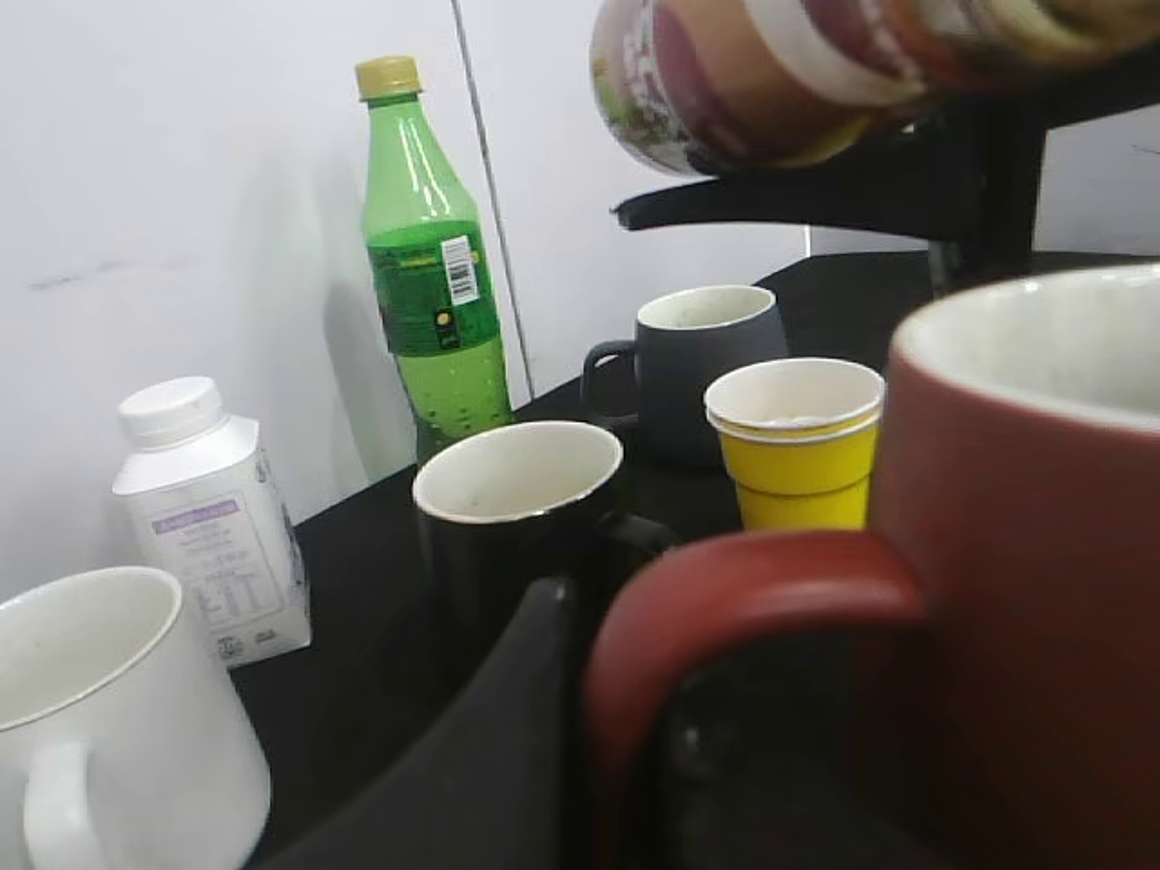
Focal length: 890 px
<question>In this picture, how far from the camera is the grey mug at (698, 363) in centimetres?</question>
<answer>46.4 centimetres</answer>
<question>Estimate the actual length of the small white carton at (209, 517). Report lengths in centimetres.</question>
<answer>12.5 centimetres</answer>
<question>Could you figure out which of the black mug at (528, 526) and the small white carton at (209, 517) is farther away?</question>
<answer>The small white carton</answer>
